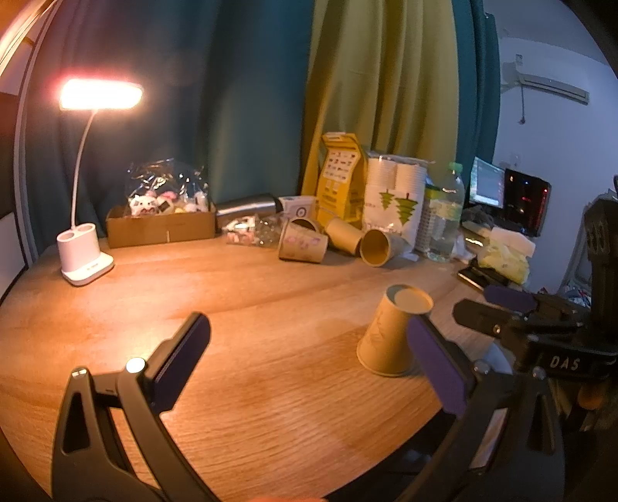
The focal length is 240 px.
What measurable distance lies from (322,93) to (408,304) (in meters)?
0.58

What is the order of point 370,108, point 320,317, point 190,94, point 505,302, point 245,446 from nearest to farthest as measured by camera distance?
1. point 245,446
2. point 505,302
3. point 320,317
4. point 190,94
5. point 370,108

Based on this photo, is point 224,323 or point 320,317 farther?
point 320,317

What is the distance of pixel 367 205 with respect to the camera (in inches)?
21.32

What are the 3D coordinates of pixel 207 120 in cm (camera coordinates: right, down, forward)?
(-24.4, -32.5, 48.3)

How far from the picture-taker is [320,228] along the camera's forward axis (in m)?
0.51

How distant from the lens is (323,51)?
1.605 ft

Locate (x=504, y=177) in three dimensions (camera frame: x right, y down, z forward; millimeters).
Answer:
(1368, -520, 1148)

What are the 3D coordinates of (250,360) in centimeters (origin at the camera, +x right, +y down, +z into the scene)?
(-5.8, 11.3, 22.3)

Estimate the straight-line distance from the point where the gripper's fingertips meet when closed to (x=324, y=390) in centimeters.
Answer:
12.1

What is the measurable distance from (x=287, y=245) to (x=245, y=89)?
0.39m

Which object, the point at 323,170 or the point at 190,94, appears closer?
the point at 190,94

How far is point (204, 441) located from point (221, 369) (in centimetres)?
8.3

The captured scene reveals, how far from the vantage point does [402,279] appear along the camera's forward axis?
425 millimetres

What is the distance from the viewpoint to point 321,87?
533 mm

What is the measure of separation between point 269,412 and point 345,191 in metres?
0.50

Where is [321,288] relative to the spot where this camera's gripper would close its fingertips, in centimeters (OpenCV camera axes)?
(2.5, 2.3, 24.3)

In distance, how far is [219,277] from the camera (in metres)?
0.37

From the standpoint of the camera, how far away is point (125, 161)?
0.40 meters

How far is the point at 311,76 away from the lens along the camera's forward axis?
1.774 ft

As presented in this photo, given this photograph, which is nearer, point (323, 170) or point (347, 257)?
point (347, 257)

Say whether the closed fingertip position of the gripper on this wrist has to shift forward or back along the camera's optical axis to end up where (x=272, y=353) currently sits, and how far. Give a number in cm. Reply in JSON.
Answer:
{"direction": "forward", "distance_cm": 10.7}

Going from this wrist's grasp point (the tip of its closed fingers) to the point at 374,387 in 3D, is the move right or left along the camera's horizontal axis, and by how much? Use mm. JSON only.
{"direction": "right", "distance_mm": 69}

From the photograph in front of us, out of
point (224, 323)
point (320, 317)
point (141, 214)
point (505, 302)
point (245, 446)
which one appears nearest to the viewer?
point (245, 446)

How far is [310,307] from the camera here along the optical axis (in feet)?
1.07

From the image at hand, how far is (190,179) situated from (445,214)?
1.987 feet

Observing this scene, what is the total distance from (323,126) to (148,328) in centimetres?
59.2
